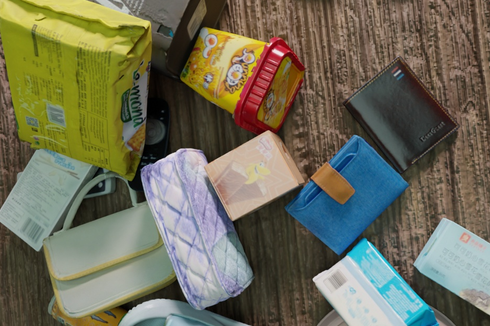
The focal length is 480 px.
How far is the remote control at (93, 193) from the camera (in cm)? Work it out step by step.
Opposite edges: (16, 177), (103, 173)
True size across the view ≈ 12.8 cm
Size in the image = √((103 − 16)² + (177 − 173)²) = 87 px
Depth = focal length × true size ÷ size in the image = 480 × 12.8 ÷ 87 = 70.6 cm
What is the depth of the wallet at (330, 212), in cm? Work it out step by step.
Opposite edges: (383, 158), (310, 231)
True size across the view ≈ 13.3 cm
Size in the image = √((383 − 310)² + (231 − 158)²) = 103 px
Depth = focal length × true size ÷ size in the image = 480 × 13.3 ÷ 103 = 62.0 cm
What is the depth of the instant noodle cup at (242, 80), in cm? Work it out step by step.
Opposite edges: (193, 48), (294, 99)
True size across the view ≈ 14.6 cm
Size in the image = √((294 − 193)² + (99 − 48)²) = 113 px
Depth = focal length × true size ÷ size in the image = 480 × 14.6 ÷ 113 = 62.0 cm
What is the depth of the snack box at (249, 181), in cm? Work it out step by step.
Opposite edges: (217, 194), (290, 154)
True size across the view ≈ 10.7 cm
Size in the image = √((290 − 217)² + (194 − 154)²) = 83 px
Depth = focal length × true size ÷ size in the image = 480 × 10.7 ÷ 83 = 61.9 cm
